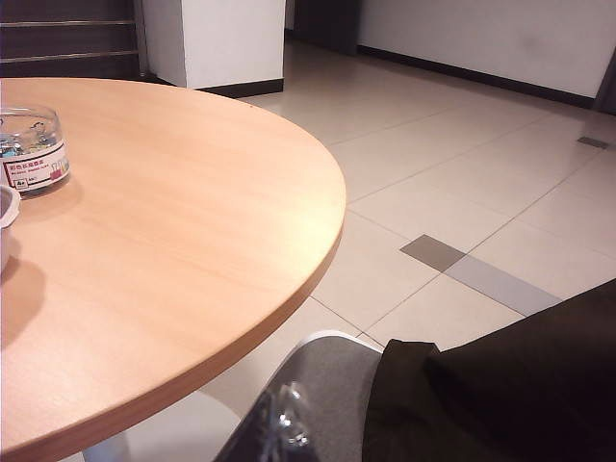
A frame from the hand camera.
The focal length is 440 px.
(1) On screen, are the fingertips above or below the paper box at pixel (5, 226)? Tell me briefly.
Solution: The fingertips appear below the paper box at pixel (5, 226) in the photo.
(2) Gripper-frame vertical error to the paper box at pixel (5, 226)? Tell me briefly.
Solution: Move the gripper 0.075 metres down.
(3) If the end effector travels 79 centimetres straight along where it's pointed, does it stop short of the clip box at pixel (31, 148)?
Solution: nope
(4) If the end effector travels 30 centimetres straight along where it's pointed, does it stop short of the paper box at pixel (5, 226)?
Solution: nope
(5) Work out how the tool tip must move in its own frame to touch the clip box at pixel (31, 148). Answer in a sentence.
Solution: Shift 0.270 metres to the left, 0.073 metres down and 0.334 metres forward.
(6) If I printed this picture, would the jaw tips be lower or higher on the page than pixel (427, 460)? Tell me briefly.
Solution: In the picture, the jaw tips appear higher than pixel (427, 460).
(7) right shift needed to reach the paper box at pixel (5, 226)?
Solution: nope
